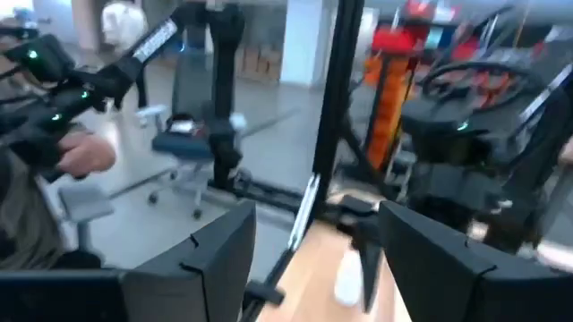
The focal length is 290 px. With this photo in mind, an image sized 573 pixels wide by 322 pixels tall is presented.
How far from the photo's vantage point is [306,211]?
1.886 feet

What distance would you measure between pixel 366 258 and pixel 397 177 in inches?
83.32

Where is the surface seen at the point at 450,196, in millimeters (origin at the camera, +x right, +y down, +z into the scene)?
(146, 31, 258)

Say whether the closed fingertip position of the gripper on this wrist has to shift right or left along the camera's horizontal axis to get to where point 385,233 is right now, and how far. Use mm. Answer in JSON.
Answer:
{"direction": "right", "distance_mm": 23}

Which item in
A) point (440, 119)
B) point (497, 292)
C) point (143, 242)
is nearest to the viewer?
point (497, 292)

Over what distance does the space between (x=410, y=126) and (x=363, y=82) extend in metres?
2.33

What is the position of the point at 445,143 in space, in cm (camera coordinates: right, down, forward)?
(15.6, -1.8, 28.6)

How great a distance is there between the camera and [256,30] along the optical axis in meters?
5.15

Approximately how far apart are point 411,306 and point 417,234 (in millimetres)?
22

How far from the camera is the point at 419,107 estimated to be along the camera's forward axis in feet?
0.97

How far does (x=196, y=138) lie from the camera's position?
6.721 ft

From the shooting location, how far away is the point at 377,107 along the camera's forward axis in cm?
246.8

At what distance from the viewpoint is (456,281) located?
64 mm

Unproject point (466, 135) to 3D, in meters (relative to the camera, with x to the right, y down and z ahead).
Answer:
(0.178, -0.026, 0.287)

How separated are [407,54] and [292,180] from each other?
137.1 centimetres

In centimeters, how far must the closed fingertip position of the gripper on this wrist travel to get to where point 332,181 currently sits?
51.6

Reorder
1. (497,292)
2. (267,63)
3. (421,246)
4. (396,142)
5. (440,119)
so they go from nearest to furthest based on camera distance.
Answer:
(497,292), (421,246), (440,119), (396,142), (267,63)

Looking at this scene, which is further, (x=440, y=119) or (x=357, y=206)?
(x=357, y=206)

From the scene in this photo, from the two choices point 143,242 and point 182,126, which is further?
point 182,126

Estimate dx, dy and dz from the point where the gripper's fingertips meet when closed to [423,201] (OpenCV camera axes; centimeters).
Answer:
(11.9, 2.0, 16.7)

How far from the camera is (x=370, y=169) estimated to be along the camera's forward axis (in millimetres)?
561

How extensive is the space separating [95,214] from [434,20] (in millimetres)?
3361

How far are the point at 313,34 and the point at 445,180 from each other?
5.34 m

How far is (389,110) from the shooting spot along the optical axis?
7.962ft

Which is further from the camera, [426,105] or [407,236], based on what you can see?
[426,105]

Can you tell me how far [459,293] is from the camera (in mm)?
62

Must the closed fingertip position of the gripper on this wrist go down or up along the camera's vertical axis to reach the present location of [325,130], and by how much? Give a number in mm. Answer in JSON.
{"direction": "up", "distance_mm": 80}
